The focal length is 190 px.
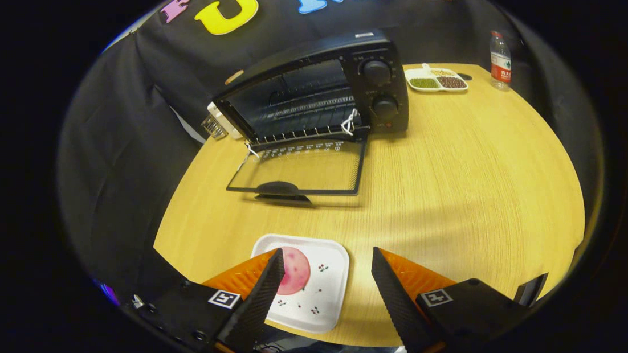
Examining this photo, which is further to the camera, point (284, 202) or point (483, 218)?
point (284, 202)

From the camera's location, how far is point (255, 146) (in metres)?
0.368

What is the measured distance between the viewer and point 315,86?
42.9 cm

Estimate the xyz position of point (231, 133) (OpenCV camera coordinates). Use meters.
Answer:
(-0.239, -0.142, 0.490)

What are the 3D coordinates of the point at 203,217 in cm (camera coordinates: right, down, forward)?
(-27.2, 11.2, 38.8)

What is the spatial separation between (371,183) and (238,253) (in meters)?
0.257

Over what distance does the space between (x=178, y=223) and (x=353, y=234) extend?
51.2 centimetres

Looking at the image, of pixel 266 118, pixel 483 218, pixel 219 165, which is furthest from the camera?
pixel 219 165

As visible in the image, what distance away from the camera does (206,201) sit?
0.422m

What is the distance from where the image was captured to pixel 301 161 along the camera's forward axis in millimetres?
347

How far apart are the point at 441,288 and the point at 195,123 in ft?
3.997

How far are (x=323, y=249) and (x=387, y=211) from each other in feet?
0.328

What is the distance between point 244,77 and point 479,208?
1.362 feet

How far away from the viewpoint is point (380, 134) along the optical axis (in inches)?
11.87

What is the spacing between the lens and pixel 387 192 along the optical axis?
23.8cm

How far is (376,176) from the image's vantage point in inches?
10.26

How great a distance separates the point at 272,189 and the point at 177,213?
442 mm

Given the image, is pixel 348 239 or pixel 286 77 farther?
pixel 286 77

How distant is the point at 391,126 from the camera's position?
0.870 ft

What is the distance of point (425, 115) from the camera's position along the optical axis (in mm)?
281

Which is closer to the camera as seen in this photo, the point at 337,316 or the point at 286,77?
the point at 337,316

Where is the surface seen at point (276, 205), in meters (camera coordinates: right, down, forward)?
(-0.064, 0.055, 0.310)

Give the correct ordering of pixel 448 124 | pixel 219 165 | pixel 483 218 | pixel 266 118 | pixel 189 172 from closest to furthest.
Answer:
1. pixel 483 218
2. pixel 448 124
3. pixel 266 118
4. pixel 219 165
5. pixel 189 172
